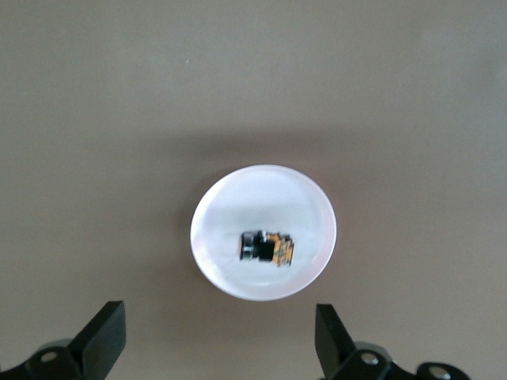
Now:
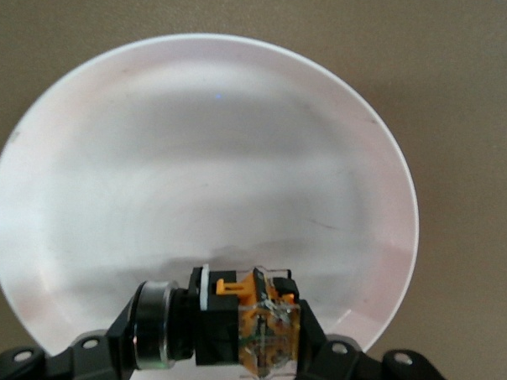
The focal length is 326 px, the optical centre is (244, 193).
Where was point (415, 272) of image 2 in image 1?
[339, 248]
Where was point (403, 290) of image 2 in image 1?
[331, 251]
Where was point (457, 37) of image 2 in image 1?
[350, 166]
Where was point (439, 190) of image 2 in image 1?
[347, 216]
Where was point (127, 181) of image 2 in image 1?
[236, 206]
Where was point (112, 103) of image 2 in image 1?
[237, 181]
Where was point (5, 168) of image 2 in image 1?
[203, 200]
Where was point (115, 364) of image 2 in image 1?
on the gripper
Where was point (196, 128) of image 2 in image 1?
[263, 190]
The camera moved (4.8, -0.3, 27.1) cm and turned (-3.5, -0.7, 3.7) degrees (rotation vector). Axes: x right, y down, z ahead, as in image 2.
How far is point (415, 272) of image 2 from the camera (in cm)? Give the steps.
In image 1: (339, 248)
Lens distortion: small
With the camera's turn undone = (339, 248) rotated by (3.5, 0.7, -3.7) degrees = (345, 222)
Disparity in x = 345 - 415 = -70 px
Pixels from centre = 345 - 244 = 101 px
Depth = (focal length * move right - pixels from centre * move ahead) / disparity = (326 * 4.8 - 101 * 27.1) / (-70) = (1564.8 - 2737.1) / (-70) = -1172.3 / (-70) = 16.7 cm
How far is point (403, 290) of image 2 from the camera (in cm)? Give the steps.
In image 1: (331, 251)
Lens distortion: small
With the camera's turn undone = (331, 251) rotated by (3.5, 0.7, -3.7) degrees = (337, 225)
Disparity in x = 337 - 403 = -66 px
Pixels from centre = 337 - 244 = 93 px
Depth = (focal length * move right - pixels from centre * move ahead) / disparity = (326 * 4.8 - 93 * 27.1) / (-66) = (1564.8 - 2520.3) / (-66) = -955.5 / (-66) = 14.5 cm
